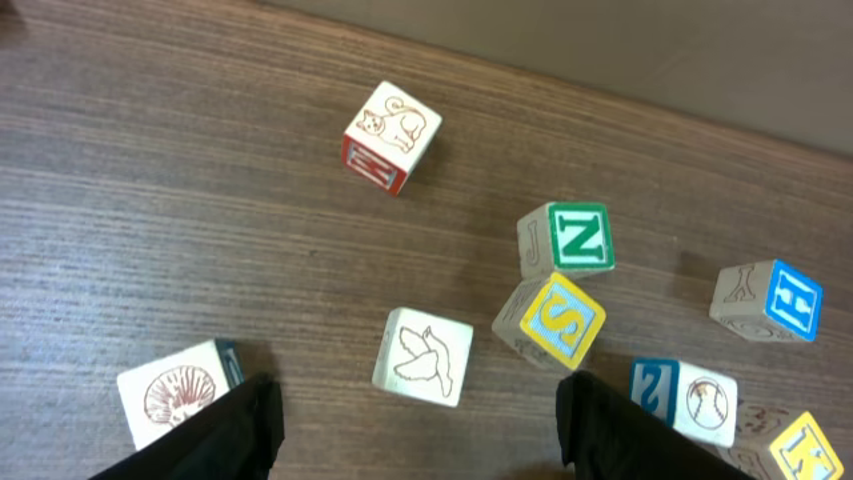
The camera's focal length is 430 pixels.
In a per-half count of items, which half's total, left or right, does the circle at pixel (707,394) not add to?
Answer:
Left
Would pulling the circle to the right bring it closer to the centre of the photo?
Answer:
No
